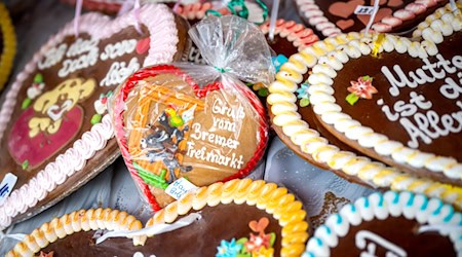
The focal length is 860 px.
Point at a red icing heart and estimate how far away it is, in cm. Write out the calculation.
Position in the image: (42, 140)
Opposite edges: (9, 151), (82, 120)
Span in the image = sqrt((82 - 9)**2 + (151 - 120)**2) = 79 px
Real span ~ 8.0 cm
Depth = focal length * real span / span in the image = 860 * 8.0 / 79 = 87.1 cm
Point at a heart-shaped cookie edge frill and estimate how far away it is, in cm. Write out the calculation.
Position in the image: (199, 94)
Opposite edges: (113, 114), (267, 131)
Span in the image = sqrt((267 - 113)**2 + (131 - 114)**2) = 155 px
Real span ~ 14.3 cm
Depth = focal length * real span / span in the image = 860 * 14.3 / 155 = 79.3 cm
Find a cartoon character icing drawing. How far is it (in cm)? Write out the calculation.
Position in the image: (166, 141)
Opposite edges: (168, 182), (169, 106)
Span in the image = sqrt((169 - 168)**2 + (182 - 106)**2) = 76 px
Real span ~ 6.9 cm
Depth = focal length * real span / span in the image = 860 * 6.9 / 76 = 78.1 cm
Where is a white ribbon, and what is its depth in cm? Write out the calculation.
Position in the image: (152, 228)
Opposite edges: (97, 240), (200, 218)
Span in the image = sqrt((200 - 97)**2 + (240 - 218)**2) = 105 px
Real span ~ 9.3 cm
Depth = focal length * real span / span in the image = 860 * 9.3 / 105 = 76.2 cm
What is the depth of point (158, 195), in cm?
79.5
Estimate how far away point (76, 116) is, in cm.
86.6
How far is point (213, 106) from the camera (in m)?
0.797
